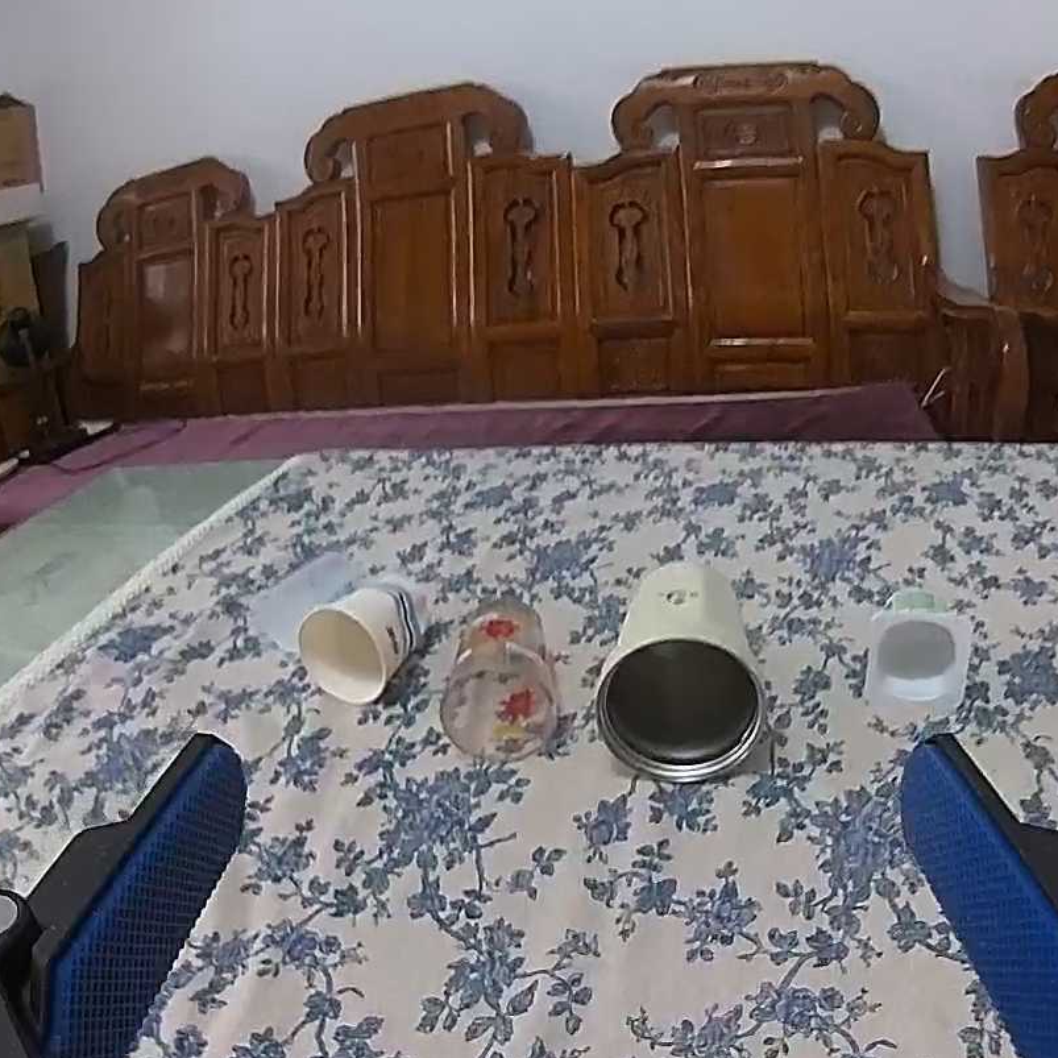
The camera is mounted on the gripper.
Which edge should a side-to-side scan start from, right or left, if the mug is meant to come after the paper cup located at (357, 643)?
left
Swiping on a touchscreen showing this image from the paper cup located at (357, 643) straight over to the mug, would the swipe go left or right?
right
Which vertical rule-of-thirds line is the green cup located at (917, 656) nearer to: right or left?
right
